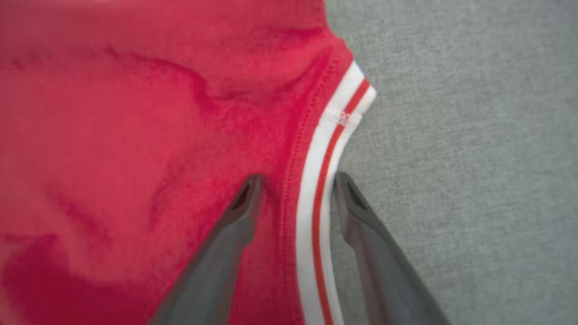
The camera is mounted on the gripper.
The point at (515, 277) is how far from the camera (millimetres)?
Its depth is about 94 mm.
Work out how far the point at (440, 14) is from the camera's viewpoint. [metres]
Around 0.105 m.
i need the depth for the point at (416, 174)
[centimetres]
It's roughly 9.9 cm from the lens.
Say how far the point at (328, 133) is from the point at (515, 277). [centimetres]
It comes to 10.6 cm.
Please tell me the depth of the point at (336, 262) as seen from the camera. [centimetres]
Around 9.8 cm.
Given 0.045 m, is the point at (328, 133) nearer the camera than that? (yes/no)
No.
